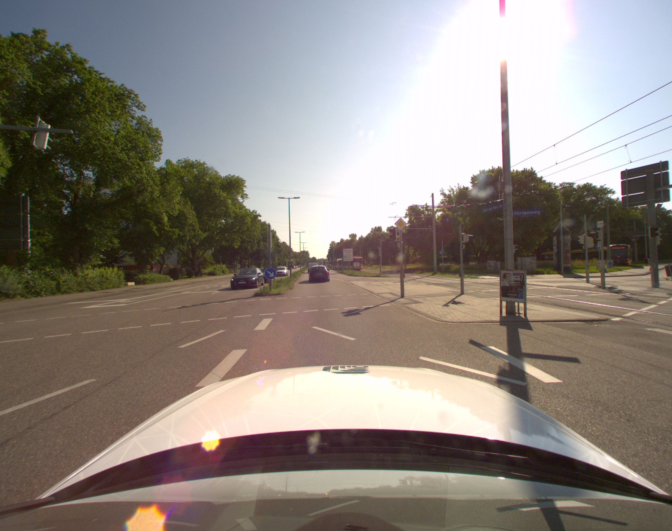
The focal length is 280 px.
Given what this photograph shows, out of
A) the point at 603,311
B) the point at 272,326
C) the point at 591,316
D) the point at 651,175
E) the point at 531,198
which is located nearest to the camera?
the point at 272,326

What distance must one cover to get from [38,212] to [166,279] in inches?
630

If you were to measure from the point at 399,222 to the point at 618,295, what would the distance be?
1003 centimetres

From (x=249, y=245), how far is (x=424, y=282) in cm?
5704

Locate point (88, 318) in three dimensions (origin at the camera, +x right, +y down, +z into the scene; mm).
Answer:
(-7972, 1688, 9276)

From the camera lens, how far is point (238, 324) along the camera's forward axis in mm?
7245

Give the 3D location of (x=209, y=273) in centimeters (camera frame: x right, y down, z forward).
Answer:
(-2248, 136, 5046)

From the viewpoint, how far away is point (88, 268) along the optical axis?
24.3 m

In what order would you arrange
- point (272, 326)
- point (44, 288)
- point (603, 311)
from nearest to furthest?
point (272, 326) → point (603, 311) → point (44, 288)

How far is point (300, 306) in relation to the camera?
10.0m

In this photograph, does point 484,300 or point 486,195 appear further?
point 486,195

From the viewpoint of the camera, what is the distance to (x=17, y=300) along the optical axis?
52.3 feet

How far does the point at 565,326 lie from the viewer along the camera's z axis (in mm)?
6534

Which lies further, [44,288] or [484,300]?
[44,288]

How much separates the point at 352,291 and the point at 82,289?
66.7ft

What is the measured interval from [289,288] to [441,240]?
1789 inches

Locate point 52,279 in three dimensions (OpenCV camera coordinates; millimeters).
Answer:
(-18691, 886, 18991)

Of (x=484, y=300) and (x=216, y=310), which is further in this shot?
(x=484, y=300)

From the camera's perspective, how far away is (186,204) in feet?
117

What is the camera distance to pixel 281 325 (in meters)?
7.00

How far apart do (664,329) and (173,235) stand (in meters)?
36.8

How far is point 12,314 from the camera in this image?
11.8m

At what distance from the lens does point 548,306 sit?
945 cm
